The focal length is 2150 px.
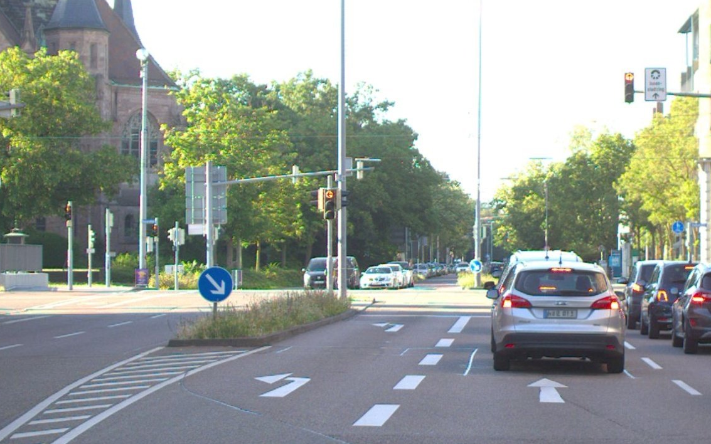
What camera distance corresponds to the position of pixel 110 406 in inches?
828

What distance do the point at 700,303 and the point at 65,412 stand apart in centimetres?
1643

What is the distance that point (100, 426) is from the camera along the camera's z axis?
60.9 ft

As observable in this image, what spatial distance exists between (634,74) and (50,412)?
38396 mm

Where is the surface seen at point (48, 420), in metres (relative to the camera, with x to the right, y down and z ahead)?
(-2.74, 1.77, 19.26)

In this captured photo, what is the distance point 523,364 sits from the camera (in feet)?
94.6

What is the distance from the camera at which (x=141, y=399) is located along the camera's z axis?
21972mm

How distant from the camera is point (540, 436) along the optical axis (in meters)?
17.5

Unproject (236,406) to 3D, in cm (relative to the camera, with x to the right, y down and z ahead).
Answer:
(-114, 176, 2066)

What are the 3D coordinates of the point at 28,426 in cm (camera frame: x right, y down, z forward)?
(-283, 176, 1866)

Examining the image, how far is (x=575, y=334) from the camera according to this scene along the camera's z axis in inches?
1104

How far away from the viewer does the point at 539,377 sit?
26561mm

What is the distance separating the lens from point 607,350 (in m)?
28.9

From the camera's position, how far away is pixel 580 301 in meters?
27.9
